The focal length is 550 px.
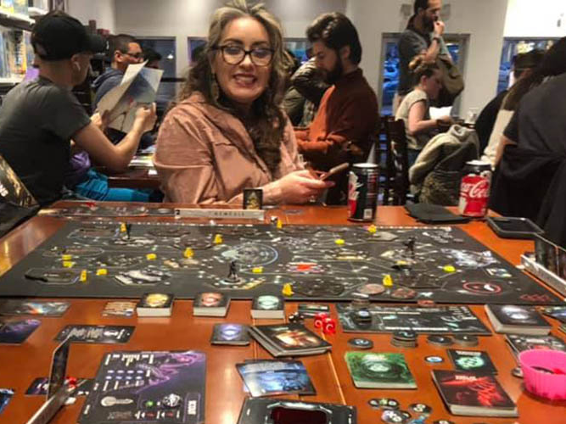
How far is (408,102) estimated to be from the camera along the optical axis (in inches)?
192

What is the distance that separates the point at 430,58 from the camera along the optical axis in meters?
5.02

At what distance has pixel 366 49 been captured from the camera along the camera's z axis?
7.87 meters

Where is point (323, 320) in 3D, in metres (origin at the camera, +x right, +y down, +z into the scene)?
(0.07, 0.19, 0.95)

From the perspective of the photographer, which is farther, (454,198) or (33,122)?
(454,198)

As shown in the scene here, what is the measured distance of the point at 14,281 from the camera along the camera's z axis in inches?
42.9

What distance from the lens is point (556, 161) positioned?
217 cm

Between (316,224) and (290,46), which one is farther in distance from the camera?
(290,46)

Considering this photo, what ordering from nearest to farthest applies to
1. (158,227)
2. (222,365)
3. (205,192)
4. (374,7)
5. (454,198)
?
(222,365) < (158,227) < (205,192) < (454,198) < (374,7)

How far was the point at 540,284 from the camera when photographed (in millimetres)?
1178

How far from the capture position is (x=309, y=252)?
135cm

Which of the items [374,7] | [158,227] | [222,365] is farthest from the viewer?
[374,7]

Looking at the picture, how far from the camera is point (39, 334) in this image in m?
0.88

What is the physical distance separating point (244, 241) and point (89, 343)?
2.03 feet

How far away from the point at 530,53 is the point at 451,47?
180 inches

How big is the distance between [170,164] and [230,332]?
121 centimetres

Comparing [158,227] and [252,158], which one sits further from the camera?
[252,158]

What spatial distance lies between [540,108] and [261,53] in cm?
118

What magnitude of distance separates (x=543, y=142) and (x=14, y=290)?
81.0 inches

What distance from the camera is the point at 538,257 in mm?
1267

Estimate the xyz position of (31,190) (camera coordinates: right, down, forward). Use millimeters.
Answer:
(-1072, -92, 2275)

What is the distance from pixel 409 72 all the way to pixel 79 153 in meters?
3.46

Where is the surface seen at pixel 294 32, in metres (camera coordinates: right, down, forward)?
(0.17, -2.68, 8.23)
